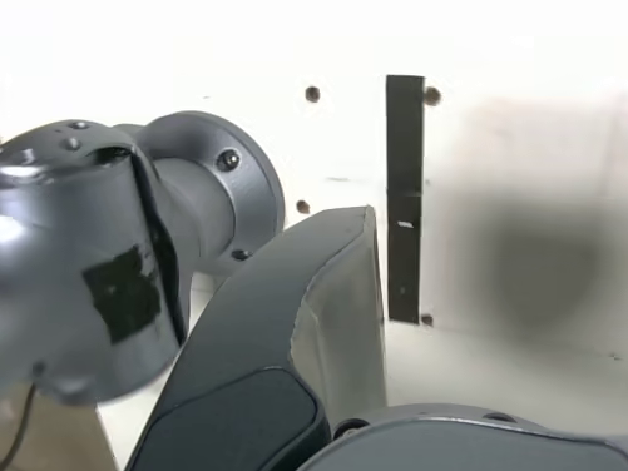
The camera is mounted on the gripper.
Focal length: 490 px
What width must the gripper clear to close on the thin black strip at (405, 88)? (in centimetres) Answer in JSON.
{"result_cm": 1.9}
